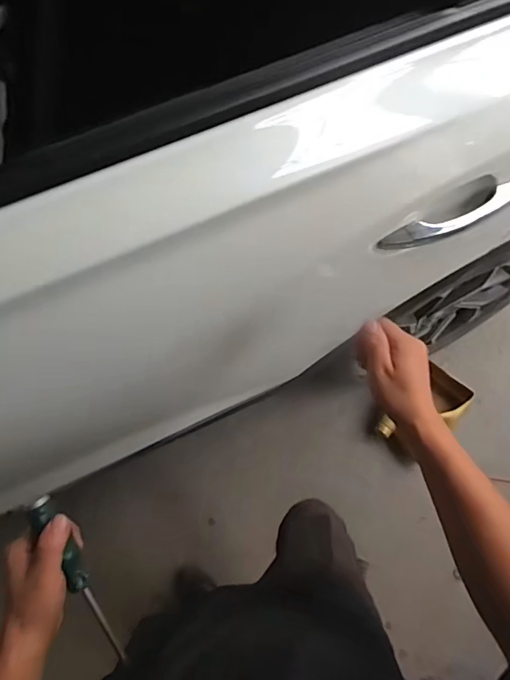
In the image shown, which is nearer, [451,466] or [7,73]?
[451,466]

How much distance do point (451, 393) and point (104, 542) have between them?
112.3 centimetres

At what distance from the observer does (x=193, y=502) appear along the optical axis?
4.533 feet

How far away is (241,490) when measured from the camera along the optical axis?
1421mm

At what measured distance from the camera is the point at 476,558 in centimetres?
43.0

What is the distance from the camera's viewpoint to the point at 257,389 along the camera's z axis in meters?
1.043

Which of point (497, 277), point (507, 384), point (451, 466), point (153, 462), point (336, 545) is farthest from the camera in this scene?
point (507, 384)

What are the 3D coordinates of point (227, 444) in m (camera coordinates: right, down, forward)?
(-0.084, 0.319, 1.434)

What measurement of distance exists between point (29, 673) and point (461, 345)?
4.968 feet

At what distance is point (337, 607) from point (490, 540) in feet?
0.872

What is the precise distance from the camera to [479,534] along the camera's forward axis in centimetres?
42.9

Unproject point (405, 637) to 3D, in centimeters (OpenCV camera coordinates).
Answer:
(41.2, 81.6, 129.3)

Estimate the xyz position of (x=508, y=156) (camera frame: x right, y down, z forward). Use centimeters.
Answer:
(32.8, -23.7, 60.9)

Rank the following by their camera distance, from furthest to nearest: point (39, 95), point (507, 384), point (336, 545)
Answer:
1. point (507, 384)
2. point (39, 95)
3. point (336, 545)

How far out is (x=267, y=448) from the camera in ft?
4.768

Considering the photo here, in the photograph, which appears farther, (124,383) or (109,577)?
(109,577)

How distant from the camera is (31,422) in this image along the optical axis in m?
0.891

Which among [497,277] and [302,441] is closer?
[497,277]

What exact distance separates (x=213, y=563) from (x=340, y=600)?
832 millimetres

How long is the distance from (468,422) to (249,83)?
4.446 ft

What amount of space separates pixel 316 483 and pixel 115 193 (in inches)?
46.97

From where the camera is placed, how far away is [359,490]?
1427 millimetres

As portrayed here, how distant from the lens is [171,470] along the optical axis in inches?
54.05
